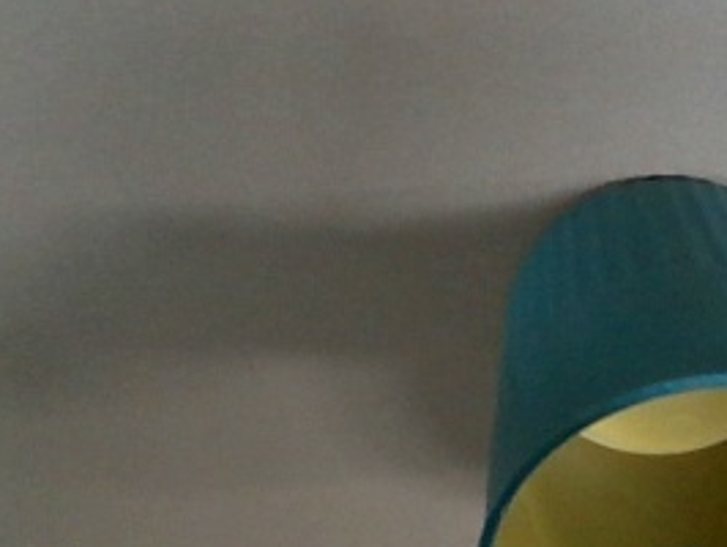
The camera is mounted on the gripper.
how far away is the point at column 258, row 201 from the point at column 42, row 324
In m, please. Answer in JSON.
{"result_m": 0.068}
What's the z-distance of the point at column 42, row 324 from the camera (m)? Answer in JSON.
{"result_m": 0.280}
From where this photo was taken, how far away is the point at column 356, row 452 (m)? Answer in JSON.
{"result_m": 0.283}
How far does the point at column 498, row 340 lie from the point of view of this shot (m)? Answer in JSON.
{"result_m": 0.265}
